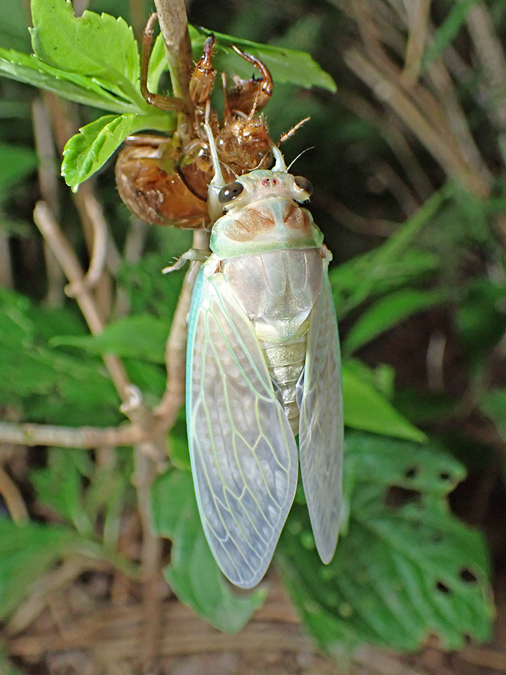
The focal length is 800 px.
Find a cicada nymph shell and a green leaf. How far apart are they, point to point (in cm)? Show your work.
Cicada nymph shell: pixel (186, 153), depth ≈ 9.9 cm
Green leaf: pixel (393, 557), depth ≈ 17.4 cm
Offset across the image ≈ 8.0 cm
Depth offset = 17.4 − 9.9 = 7.5 cm
Straight-line distance = √(offset across the image² + depth offset²) = √(8.0² + 7.5²) = 11.0 cm
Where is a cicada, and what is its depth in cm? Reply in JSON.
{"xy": [261, 371], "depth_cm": 11.4}
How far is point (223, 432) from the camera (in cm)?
11.6
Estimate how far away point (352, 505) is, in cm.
17.5
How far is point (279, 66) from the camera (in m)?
0.11
